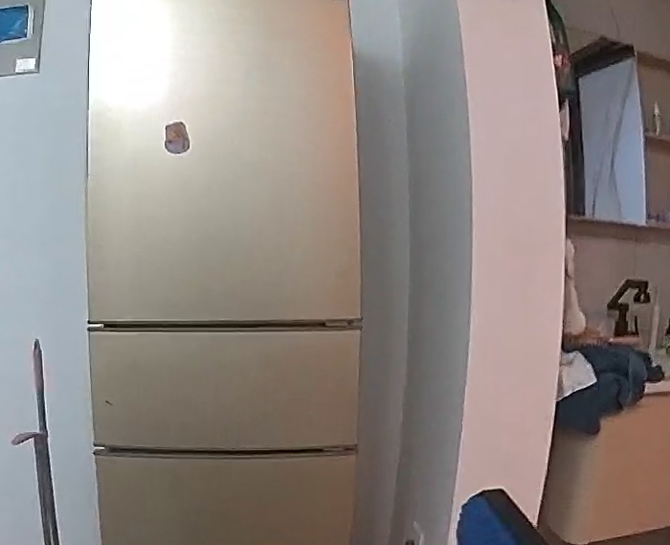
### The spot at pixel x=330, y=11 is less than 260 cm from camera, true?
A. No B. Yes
B. Yes

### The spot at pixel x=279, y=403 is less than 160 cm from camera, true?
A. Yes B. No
A. Yes

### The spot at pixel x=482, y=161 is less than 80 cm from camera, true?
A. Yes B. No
B. No

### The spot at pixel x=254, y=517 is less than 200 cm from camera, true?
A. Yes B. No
A. Yes

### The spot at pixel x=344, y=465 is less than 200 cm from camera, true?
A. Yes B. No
A. Yes

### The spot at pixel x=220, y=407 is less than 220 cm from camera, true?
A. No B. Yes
B. Yes

